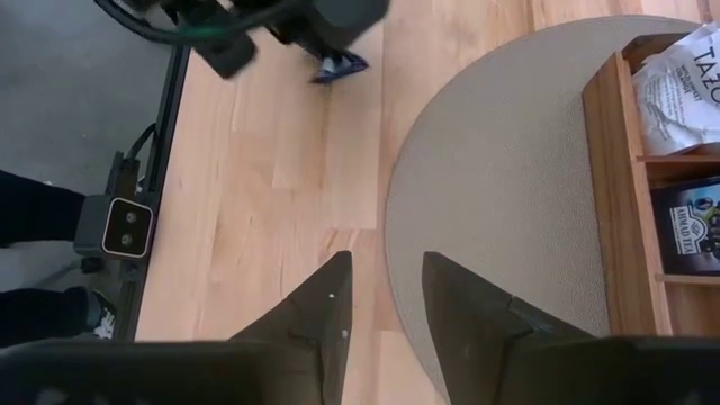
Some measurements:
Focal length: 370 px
Q1. how much further does the gripper need to advance to be level with the white packet near (676,80)
Reply in plain English.
A1. Roughly 0.155 metres.

Q2. What left-right shift would put the TCP in line with the white packet near (676,80)? Reply in plain English.
A2. Roughly 0.199 metres right.

Q3. To line the tool tip up with the white packet near (676,80), do you move up or down in the image? Reply in plain English.
A3. Move up in the image.

